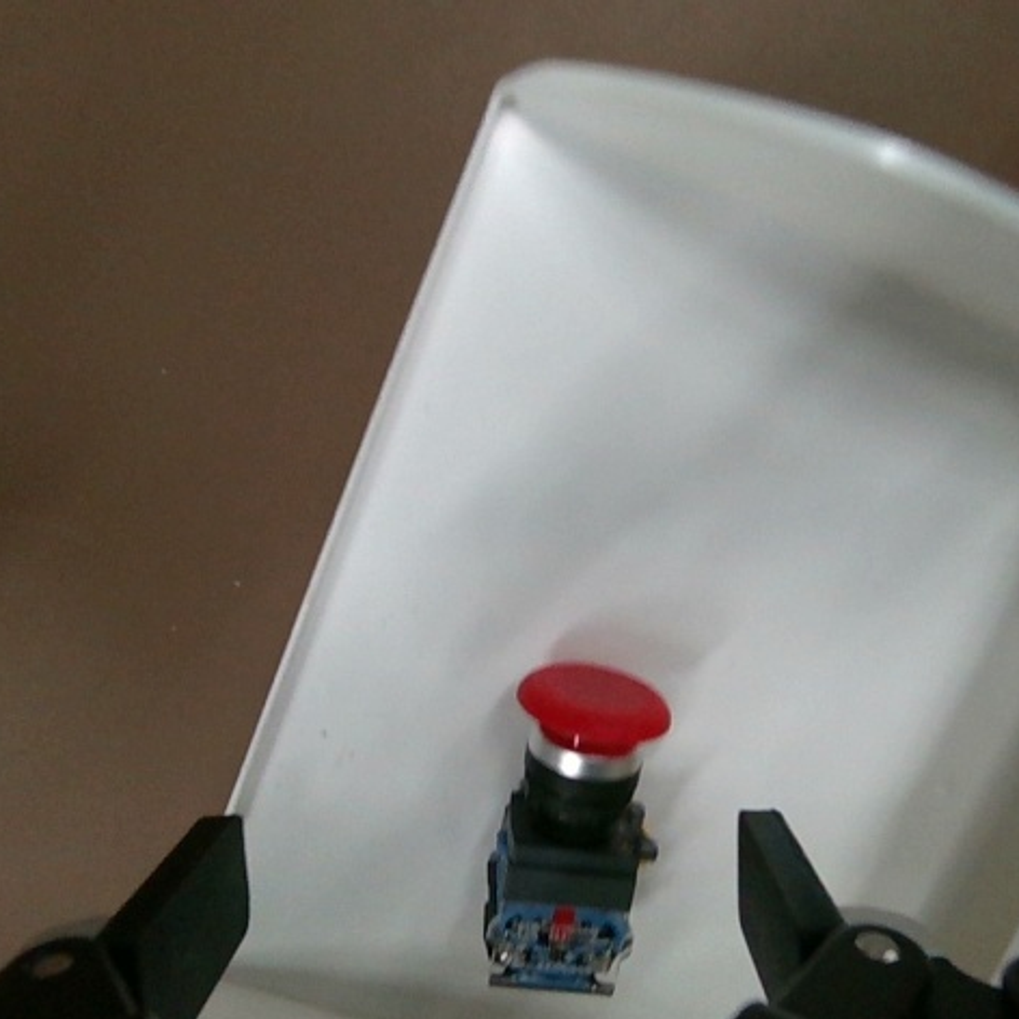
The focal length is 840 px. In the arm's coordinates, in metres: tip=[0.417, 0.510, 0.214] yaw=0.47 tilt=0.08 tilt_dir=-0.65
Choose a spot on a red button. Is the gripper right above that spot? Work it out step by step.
Red button: at (596, 711)
Going straight down, the gripper lands at: (496, 672)
Gap right in the picture ≈ 0.028 m
Gap up in the picture ≈ -0.007 m
Picture right, in the arm's axes = (cos(yaw), sin(yaw)) = (cos(0.47), sin(0.47)) = (0.892, 0.453)
Picture up, in the arm's axes = (-sin(yaw), cos(yaw)) = (-0.453, 0.892)
Move = gap right × picture right + gap up × picture up = 0.028 × (0.892, 0.453) + (-0.007) × (-0.453, 0.892) = (0.028, 0.006) m
Goal = tip + move = (0.417, 0.510) + (0.028, 0.006) = (0.445, 0.516) m
Length of the move = √(0.028² + 0.006²) = 0.029 m
Lined up (within 0.02 m)? 0.029 ≥ 0.02, so no
